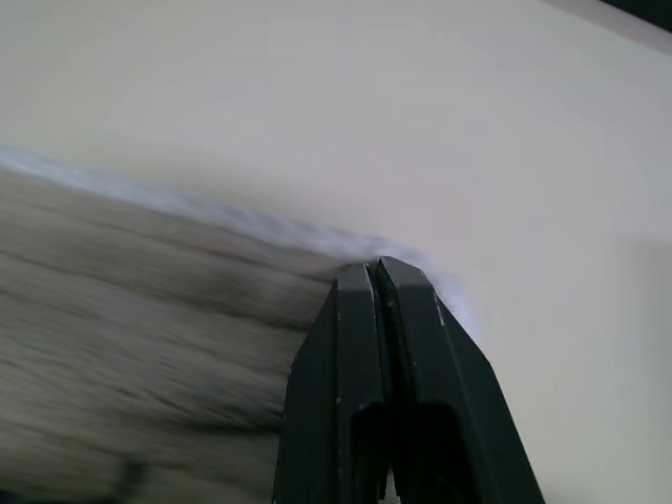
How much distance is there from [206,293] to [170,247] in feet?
0.053

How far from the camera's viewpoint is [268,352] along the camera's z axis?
87mm

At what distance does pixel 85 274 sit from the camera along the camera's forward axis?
9.1cm

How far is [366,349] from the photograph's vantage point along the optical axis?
0.063m

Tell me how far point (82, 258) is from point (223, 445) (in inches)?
2.09

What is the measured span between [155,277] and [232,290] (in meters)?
0.017

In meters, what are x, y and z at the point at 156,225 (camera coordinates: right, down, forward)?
(-0.043, -0.007, 0.102)

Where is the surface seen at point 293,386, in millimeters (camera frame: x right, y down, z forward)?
(-6, 20, 61)

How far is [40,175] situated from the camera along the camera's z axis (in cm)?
9.7

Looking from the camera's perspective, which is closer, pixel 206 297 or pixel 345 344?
pixel 345 344

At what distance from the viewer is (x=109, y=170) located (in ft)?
0.324

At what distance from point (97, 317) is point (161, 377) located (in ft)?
0.064

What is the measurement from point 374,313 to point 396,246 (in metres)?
0.044

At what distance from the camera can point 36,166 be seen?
97 mm

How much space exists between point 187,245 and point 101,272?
0.063ft

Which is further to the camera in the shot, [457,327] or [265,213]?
[265,213]

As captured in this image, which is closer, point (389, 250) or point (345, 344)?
point (345, 344)

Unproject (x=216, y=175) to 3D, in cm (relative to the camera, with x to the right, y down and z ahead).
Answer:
(-3.0, -2.0, 10.6)

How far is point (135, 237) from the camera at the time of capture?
0.099 metres

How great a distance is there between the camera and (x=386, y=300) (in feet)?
0.243

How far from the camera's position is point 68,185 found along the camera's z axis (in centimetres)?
9.8
